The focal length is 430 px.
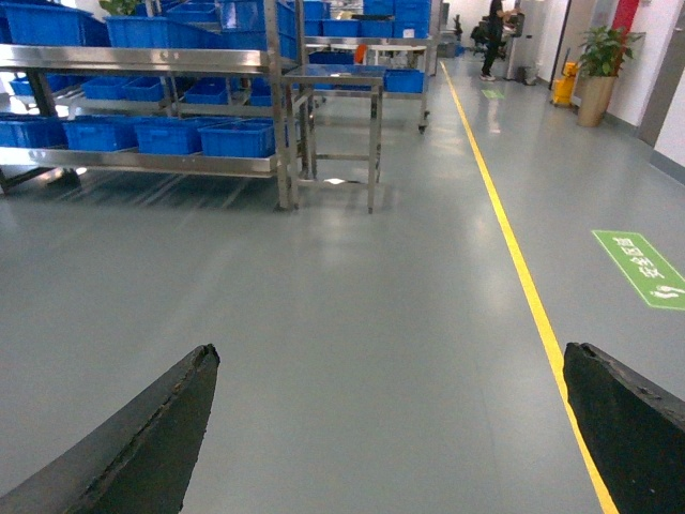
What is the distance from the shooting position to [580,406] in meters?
0.094

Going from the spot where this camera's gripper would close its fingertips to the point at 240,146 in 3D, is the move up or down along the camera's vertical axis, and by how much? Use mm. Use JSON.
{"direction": "up", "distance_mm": 682}

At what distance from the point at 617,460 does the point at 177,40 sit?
2.674 metres

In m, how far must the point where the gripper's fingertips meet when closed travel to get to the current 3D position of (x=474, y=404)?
1.382

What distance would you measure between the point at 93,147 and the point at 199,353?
115.84 inches

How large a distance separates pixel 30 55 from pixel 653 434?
2.919 metres

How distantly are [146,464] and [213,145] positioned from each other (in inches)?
98.92

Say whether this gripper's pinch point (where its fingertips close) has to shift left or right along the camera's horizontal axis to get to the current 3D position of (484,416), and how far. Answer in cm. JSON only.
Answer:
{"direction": "right", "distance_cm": 40.9}

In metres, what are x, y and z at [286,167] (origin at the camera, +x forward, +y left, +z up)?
(2.537, 0.369, 0.581)

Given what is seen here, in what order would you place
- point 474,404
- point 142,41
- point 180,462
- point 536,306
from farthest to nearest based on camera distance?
point 142,41
point 536,306
point 474,404
point 180,462

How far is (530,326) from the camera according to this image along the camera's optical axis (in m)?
1.705

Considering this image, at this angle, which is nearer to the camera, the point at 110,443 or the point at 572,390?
the point at 110,443

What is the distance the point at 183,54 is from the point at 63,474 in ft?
8.122

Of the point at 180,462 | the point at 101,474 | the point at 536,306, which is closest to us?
the point at 101,474

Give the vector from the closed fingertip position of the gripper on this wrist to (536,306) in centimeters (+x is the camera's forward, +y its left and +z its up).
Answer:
(171.6, -78.7, -15.0)

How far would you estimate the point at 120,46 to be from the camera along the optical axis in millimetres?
2220

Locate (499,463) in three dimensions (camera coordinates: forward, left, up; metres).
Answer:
(1.185, -0.416, -0.547)

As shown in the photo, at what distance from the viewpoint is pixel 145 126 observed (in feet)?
7.952

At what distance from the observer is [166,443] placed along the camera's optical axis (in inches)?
2.98

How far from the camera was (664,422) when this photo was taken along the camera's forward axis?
74 millimetres

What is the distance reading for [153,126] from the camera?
2.414 m

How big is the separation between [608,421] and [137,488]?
0.285 ft

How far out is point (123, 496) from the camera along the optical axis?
6.4 cm

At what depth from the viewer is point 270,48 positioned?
2.188m

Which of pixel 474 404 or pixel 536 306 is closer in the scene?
pixel 474 404

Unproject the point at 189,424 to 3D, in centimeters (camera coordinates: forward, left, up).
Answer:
(8.5, 3.1, -3.1)
